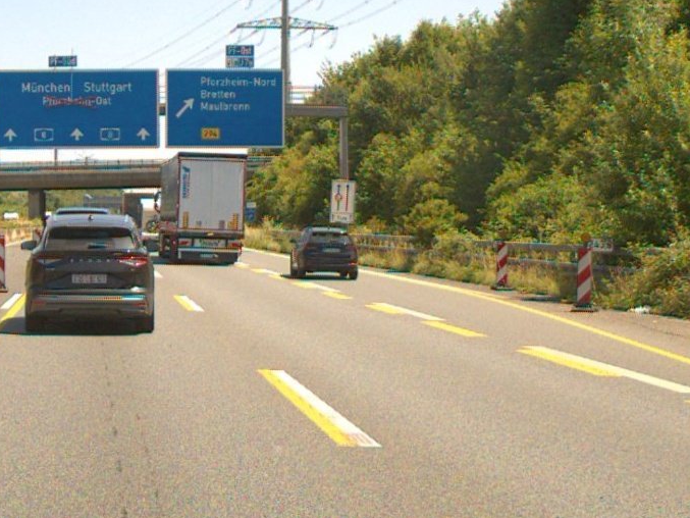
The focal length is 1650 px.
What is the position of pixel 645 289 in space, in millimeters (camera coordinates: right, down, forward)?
(5966, 554, 34076)

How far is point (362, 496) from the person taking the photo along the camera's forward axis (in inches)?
371

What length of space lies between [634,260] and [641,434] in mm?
25178

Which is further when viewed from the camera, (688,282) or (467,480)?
(688,282)

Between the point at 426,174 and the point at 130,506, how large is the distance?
69850mm

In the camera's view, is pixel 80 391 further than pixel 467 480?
Yes

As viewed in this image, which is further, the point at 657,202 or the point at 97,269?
the point at 657,202

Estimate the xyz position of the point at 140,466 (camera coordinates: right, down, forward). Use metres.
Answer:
(-1.27, 1.23, 10.17)

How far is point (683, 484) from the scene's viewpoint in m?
10.3

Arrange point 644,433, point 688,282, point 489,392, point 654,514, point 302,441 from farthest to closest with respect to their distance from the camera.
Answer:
point 688,282, point 489,392, point 644,433, point 302,441, point 654,514

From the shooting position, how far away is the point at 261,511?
8742 millimetres

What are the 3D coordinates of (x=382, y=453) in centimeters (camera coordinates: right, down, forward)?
(24, 125, 1132)

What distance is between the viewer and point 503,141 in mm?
66666

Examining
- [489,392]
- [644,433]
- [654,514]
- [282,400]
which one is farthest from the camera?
[489,392]

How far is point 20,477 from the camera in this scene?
9662 mm

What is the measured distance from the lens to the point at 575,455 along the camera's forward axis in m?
11.5

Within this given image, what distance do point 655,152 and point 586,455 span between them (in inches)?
1043

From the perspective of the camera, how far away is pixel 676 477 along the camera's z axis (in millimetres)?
10577

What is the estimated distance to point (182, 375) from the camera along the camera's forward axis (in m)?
16.5

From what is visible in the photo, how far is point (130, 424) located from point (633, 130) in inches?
1071

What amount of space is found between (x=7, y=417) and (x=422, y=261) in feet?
144

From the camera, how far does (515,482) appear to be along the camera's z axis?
1021cm

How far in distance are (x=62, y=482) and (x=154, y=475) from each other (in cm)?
60
